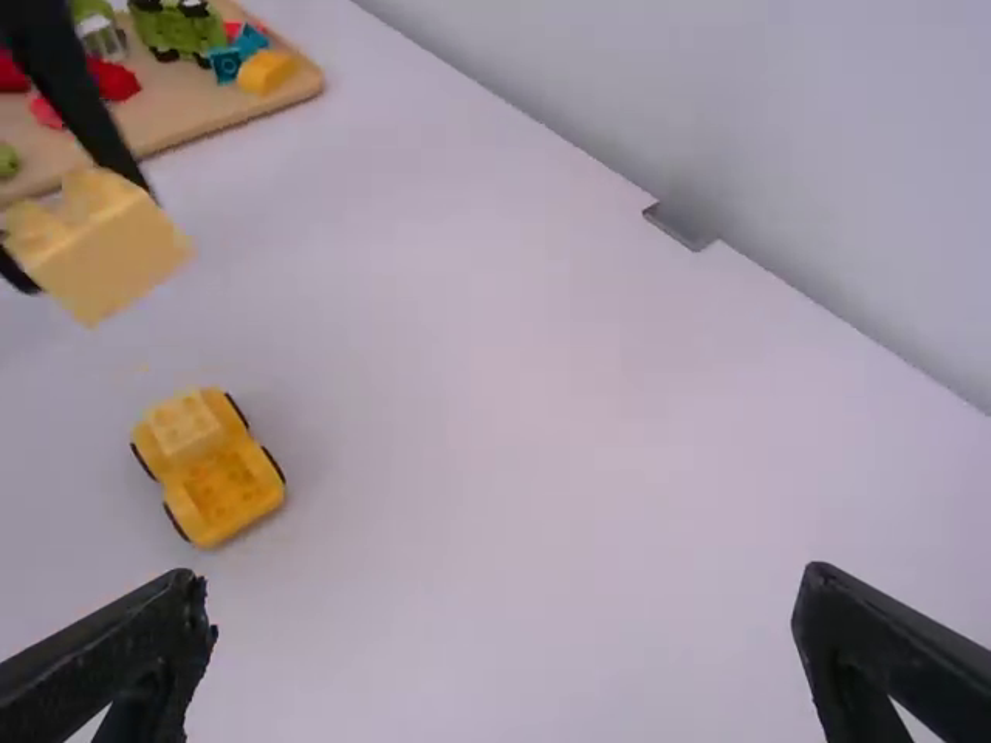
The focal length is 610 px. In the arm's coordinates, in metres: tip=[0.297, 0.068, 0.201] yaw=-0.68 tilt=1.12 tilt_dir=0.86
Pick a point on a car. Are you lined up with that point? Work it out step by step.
Car: pixel (211, 468)
Going straight down, the gripper lands: below the picture
Error right in the picture ≈ -0.152 m
Error up in the picture ≈ 0.140 m
Picture right, in the arm's axes = (cos(yaw), sin(yaw)) = (cos(-0.68), sin(-0.68)) = (0.778, -0.629)
Picture up, in the arm's axes = (-sin(yaw), cos(yaw)) = (0.629, 0.778)
Move = error right * picture right + error up * picture up = -0.152 * (0.778, -0.629) + 0.140 * (0.629, 0.778) = (-0.030, 0.205) m
New position = tip + move = (0.297, 0.068) + (-0.030, 0.205) = (0.267, 0.273) m
Length of the move = sqrt((-0.030)^2 + 0.205^2) = 0.207 m
Lined up (within 0.02 m)? 0.207 >= 0.02, so no
